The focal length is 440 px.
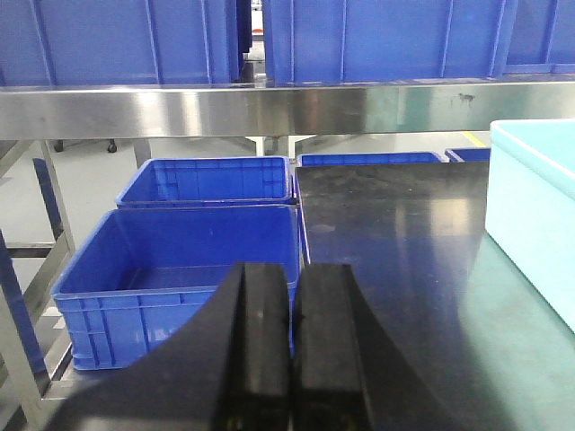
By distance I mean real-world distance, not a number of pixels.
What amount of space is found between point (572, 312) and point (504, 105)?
330 millimetres

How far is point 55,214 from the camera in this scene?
134.1 cm

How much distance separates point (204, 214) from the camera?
40.37 inches

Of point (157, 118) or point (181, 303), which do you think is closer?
point (157, 118)

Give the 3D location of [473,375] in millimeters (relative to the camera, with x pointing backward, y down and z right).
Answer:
(-268, 108, 117)

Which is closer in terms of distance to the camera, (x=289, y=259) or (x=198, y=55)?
(x=198, y=55)

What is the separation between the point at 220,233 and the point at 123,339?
346mm

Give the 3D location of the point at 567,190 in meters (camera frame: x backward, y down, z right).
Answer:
(-0.283, -0.003, 0.184)

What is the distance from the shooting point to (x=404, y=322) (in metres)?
0.310

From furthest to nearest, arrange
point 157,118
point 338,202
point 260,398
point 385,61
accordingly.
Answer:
point 385,61
point 157,118
point 338,202
point 260,398

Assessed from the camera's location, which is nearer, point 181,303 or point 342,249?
point 342,249

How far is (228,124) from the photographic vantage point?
551 mm

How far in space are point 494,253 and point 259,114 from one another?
305 millimetres

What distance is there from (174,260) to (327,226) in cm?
69.7

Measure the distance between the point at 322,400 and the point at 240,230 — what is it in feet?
3.230

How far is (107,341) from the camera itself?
766 mm

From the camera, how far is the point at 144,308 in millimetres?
747

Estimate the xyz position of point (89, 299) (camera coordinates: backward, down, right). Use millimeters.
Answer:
(-730, 169, -307)

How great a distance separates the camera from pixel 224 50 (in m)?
0.569

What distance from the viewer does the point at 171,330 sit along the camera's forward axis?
0.773 meters

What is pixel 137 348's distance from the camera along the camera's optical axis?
78.2 centimetres

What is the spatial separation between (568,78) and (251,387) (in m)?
0.666

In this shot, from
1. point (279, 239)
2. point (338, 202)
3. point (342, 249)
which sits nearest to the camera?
point (342, 249)
